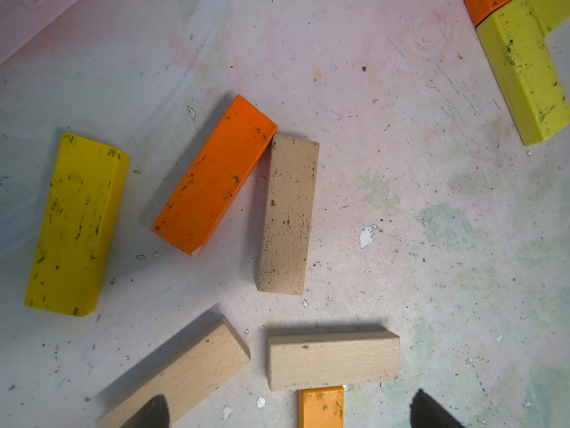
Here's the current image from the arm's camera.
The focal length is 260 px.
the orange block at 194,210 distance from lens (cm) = 15.1
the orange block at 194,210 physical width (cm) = 2.9
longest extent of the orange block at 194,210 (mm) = 87
